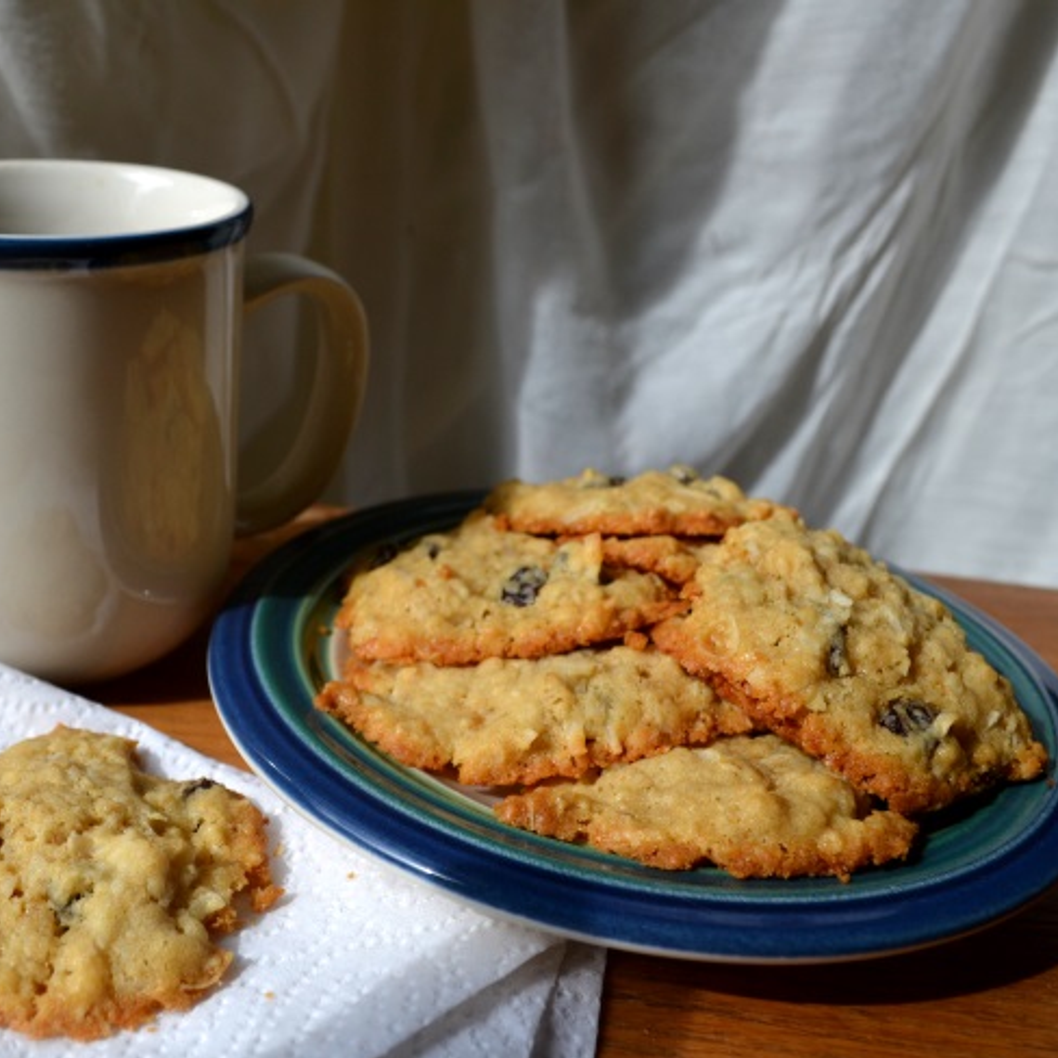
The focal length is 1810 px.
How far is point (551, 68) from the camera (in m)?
0.508
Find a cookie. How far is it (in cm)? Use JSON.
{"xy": [44, 885], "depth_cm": 32.6}
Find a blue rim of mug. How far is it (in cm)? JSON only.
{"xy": [27, 243], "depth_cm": 34.8}
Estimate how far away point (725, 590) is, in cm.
37.0
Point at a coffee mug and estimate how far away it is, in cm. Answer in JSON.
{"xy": [68, 400], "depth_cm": 36.8}
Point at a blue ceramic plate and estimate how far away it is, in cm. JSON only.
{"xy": [605, 885], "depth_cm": 31.6}
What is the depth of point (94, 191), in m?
0.420
